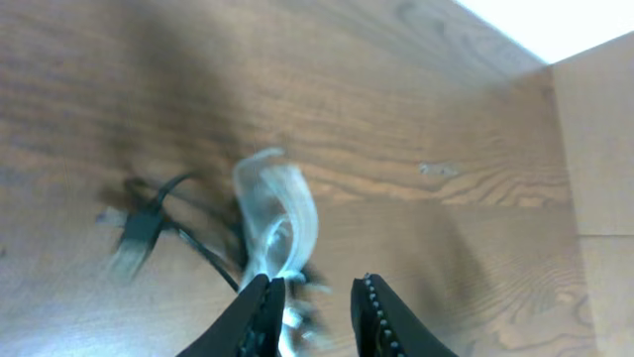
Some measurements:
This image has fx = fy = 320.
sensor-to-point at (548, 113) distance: 70.7 cm.
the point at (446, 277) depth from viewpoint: 40.2 cm.
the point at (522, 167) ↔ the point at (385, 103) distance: 36.1 cm.
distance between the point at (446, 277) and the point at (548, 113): 53.5 cm.
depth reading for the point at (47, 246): 18.7 cm.
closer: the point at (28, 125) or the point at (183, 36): The point at (28, 125).
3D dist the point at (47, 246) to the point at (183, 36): 17.3 cm.
